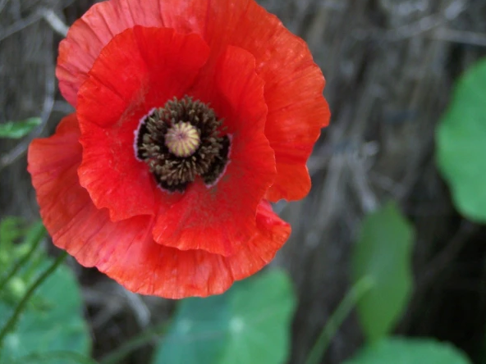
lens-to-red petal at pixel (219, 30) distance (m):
0.199
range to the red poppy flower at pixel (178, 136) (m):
0.211
